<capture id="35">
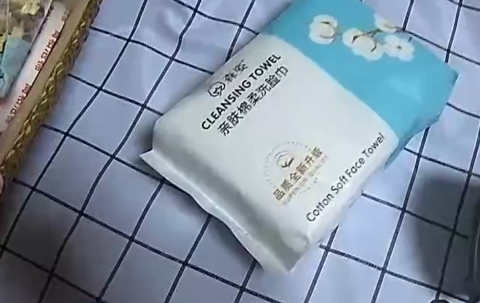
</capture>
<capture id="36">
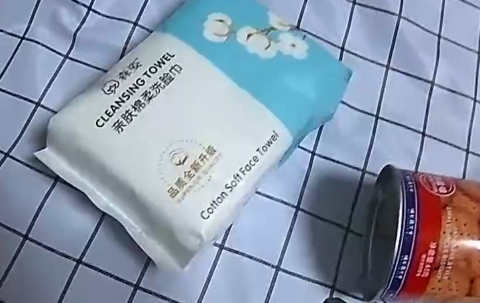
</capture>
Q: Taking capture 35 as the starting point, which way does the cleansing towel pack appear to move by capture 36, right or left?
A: left
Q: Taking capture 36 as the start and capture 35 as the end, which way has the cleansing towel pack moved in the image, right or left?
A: right
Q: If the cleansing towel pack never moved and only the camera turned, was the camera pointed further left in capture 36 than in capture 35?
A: no
